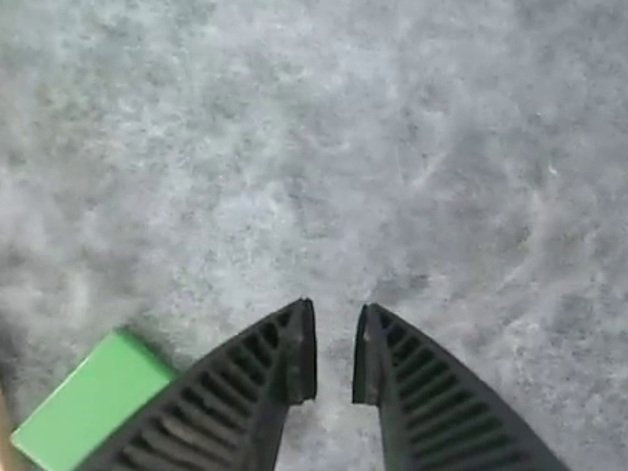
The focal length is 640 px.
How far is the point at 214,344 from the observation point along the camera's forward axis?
0.561 ft

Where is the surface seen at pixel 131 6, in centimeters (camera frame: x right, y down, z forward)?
(-4.6, -5.8, 16.7)

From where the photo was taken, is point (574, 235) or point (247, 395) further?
point (574, 235)

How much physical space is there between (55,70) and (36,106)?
0.010 m

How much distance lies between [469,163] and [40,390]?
4.90 inches

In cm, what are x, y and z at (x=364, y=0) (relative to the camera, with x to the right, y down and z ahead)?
(1.3, -6.1, 16.6)

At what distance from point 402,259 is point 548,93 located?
0.059 metres

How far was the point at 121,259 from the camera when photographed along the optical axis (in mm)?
170

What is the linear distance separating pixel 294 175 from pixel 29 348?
8.0 centimetres

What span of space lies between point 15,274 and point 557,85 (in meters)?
0.147

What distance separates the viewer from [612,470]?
0.562 ft

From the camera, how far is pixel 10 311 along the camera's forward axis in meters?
0.171

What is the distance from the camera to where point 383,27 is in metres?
0.166

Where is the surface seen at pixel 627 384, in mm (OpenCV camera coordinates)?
(84, 40, 169)

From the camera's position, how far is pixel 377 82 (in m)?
0.166

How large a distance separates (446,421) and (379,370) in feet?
0.073

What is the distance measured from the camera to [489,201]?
0.548ft

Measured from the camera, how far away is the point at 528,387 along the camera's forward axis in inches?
6.69

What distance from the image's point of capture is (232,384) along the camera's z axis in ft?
0.350

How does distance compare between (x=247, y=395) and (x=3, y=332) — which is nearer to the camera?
(x=247, y=395)

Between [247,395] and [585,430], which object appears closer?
[247,395]
